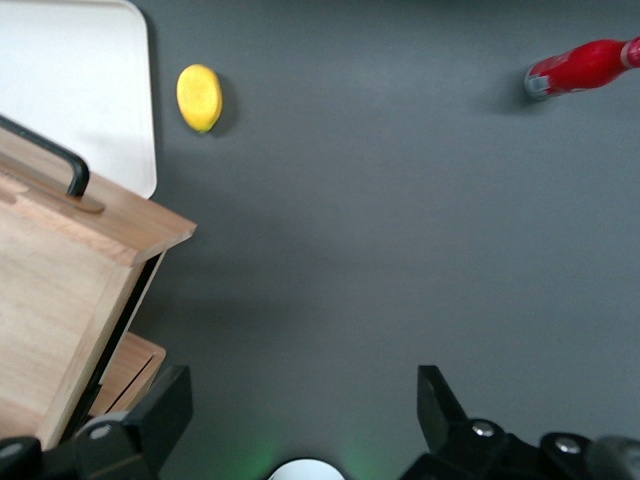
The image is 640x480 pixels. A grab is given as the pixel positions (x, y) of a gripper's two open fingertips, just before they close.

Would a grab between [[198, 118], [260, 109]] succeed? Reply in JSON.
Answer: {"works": false, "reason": "finger_hits_object"}

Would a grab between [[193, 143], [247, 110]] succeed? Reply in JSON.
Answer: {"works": false, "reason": "slips"}

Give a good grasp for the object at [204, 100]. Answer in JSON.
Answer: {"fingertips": [[172, 99], [236, 98]]}

